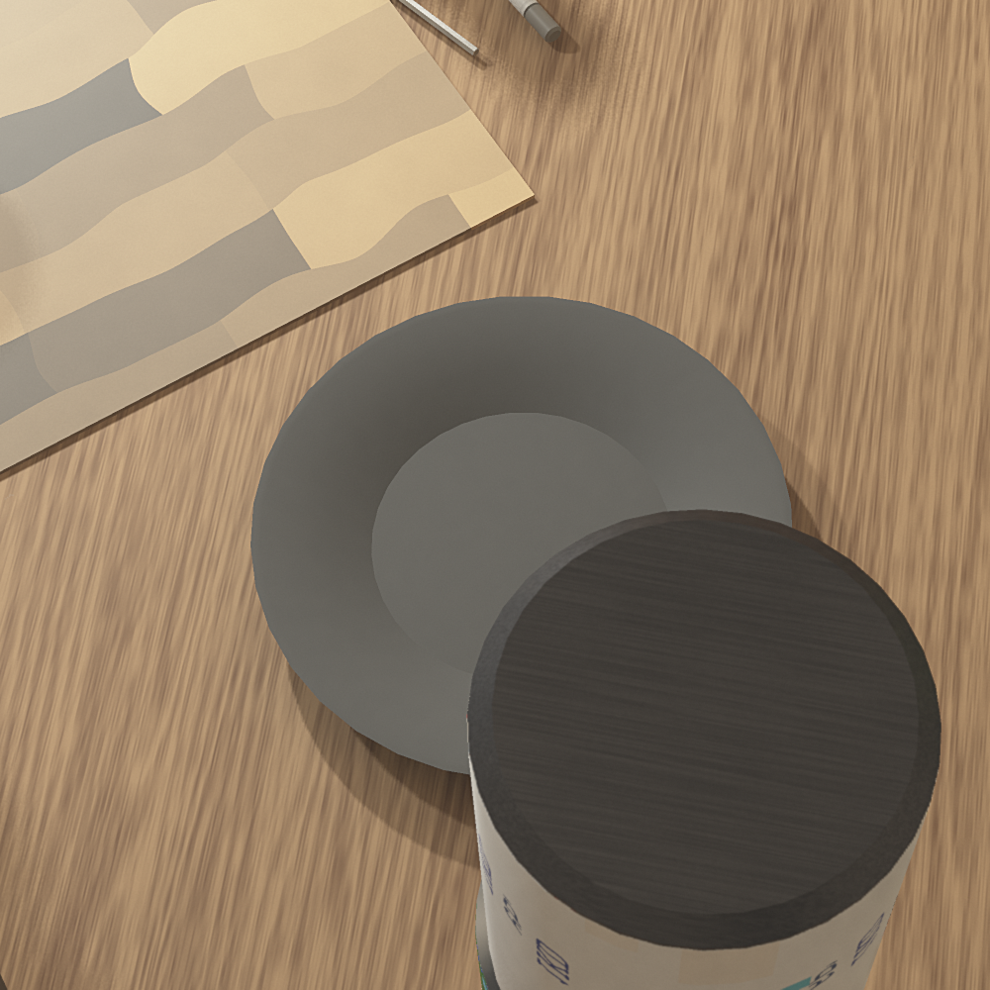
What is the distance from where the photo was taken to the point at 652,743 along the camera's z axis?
37.7 centimetres

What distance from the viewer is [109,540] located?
0.768 metres

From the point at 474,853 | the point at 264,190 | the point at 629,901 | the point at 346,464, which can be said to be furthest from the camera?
the point at 264,190

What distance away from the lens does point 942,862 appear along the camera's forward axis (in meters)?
0.711

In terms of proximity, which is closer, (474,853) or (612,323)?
(474,853)

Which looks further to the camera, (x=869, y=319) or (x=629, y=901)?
(x=869, y=319)

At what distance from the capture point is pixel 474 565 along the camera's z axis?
0.756m

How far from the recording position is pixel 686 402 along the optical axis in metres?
0.770

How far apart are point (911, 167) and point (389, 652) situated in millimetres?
249

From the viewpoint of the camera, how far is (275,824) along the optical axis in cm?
72.3

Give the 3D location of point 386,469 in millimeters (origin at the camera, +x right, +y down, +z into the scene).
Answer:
(-34, -8, 771)

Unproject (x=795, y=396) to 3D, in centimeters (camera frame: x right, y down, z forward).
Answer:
(9.6, -3.2, 78.5)

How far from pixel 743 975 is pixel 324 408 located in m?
0.415

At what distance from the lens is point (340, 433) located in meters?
0.769

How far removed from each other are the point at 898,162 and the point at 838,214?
0.098 ft

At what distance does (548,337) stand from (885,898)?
41.3 centimetres

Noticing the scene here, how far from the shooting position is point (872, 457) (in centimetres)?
77.4
